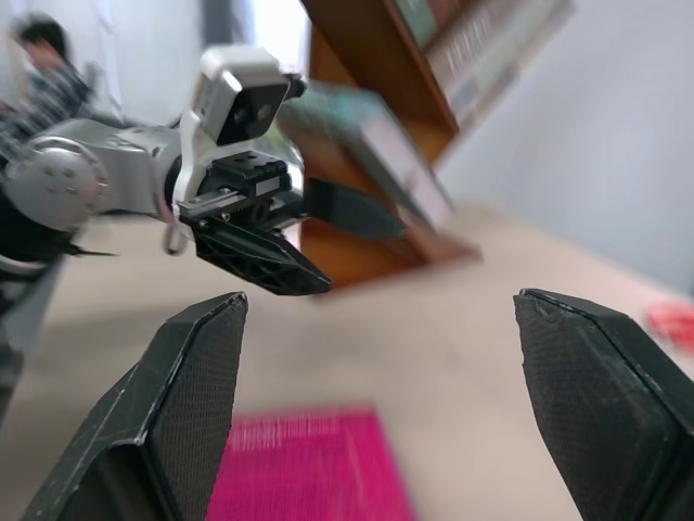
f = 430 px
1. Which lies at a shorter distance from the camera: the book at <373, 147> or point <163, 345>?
Point <163, 345>.
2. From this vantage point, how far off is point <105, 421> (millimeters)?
Maybe 60 mm.
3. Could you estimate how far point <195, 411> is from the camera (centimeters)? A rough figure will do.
Roughly 7 cm from the viewpoint.
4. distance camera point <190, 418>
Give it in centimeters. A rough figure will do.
Roughly 7 cm.
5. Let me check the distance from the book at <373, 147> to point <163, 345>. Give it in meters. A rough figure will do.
Roughly 0.34 m.
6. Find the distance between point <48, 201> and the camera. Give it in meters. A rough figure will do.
I'd estimate 0.27 m.
